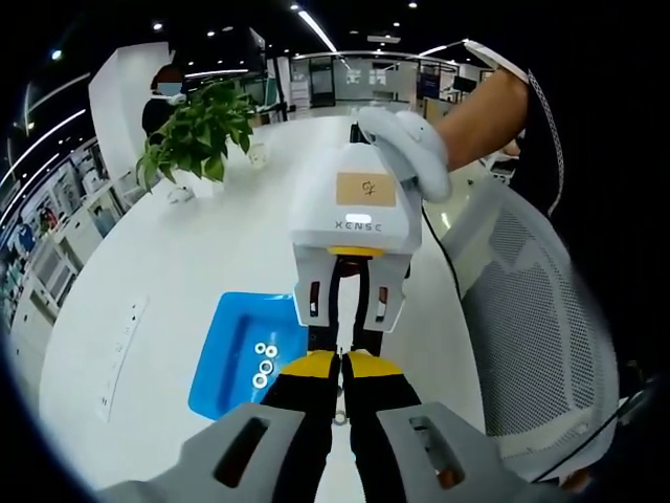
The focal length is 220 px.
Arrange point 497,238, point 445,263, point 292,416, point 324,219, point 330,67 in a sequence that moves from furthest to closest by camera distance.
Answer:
point 330,67
point 445,263
point 497,238
point 324,219
point 292,416

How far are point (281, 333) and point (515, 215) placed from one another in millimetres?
382

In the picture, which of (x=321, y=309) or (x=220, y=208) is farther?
(x=220, y=208)

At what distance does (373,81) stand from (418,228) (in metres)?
6.53

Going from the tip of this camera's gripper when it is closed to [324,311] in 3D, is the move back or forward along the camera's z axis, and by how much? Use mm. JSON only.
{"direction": "forward", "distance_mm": 44}

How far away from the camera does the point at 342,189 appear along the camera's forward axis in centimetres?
9.2

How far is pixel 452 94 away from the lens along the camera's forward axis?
363.9 centimetres

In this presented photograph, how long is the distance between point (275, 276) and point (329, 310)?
21.9 centimetres

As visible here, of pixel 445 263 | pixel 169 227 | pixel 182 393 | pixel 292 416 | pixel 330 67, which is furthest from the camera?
pixel 330 67

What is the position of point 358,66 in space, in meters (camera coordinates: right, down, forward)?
(0.510, -5.010, 4.389)

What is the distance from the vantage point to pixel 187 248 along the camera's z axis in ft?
1.39

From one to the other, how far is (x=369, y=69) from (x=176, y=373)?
667.8 centimetres

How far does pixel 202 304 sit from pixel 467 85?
542.4cm

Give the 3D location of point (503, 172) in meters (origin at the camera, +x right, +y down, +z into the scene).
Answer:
(1.561, -0.767, 1.589)

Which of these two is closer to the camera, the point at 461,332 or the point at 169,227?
the point at 461,332

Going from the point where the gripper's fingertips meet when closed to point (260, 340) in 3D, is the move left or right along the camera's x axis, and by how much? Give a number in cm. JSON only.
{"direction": "left", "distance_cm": 11.1}

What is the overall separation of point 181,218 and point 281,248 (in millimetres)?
389

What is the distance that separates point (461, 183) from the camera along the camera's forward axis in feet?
7.13

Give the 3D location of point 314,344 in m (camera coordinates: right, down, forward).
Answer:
(-0.019, 0.070, 0.159)

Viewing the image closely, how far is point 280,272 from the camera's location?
36.2 cm

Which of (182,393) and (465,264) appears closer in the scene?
(182,393)

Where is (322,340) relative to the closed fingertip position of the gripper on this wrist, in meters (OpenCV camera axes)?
(-0.016, 0.008, 0.044)

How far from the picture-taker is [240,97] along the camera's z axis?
478 mm

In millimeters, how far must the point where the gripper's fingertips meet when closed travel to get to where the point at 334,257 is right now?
68

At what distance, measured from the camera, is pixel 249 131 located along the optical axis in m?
0.54

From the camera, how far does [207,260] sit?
1.286 feet

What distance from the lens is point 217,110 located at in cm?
44.4
